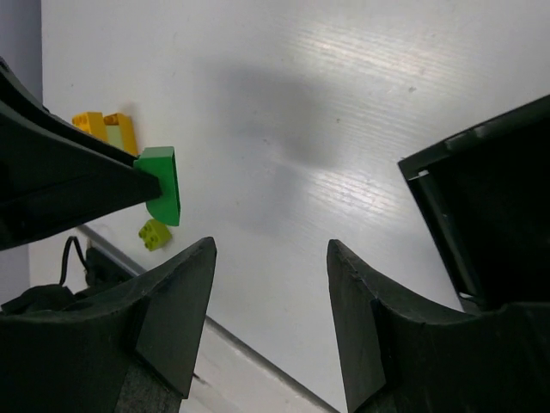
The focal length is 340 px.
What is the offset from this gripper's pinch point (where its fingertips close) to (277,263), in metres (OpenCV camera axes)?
(0.000, 0.043, 0.202)

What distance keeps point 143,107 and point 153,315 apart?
38.8 centimetres

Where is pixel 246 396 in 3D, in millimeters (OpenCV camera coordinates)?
(-44, 237, 415)

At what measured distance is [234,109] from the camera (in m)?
0.340

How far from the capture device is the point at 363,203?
0.288 meters

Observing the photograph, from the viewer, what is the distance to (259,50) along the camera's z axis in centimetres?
31.1

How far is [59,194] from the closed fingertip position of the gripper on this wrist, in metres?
0.122

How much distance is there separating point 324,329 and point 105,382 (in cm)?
29.7

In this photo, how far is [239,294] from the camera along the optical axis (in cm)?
39.0

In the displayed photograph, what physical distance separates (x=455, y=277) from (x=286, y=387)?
0.793 feet

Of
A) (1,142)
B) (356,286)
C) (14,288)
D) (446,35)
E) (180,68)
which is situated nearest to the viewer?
(356,286)

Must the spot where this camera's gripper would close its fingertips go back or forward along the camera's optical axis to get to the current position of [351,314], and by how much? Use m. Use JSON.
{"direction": "back", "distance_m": 0.054}

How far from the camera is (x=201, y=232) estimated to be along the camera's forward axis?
40.2 centimetres

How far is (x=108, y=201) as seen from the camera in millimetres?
194

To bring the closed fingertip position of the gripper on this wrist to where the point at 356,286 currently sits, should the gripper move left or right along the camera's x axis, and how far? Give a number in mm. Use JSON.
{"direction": "right", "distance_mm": 26}

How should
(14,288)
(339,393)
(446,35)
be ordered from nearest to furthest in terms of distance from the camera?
(446,35) < (339,393) < (14,288)

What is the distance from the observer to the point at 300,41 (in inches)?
11.35

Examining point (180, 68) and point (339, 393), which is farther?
point (180, 68)

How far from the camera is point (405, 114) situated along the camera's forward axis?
0.256m

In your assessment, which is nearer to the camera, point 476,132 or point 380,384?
point 380,384

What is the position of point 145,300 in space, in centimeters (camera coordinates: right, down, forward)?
(-3.3, 2.3, 8.1)

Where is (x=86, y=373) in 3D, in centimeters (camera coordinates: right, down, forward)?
(-3.4, 2.9, 5.8)

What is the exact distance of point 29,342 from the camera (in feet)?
0.152

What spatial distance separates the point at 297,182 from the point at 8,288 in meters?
0.682

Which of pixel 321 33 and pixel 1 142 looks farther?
pixel 321 33

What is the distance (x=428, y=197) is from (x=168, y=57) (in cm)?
31.3

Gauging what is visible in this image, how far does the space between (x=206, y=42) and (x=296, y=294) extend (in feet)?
0.895
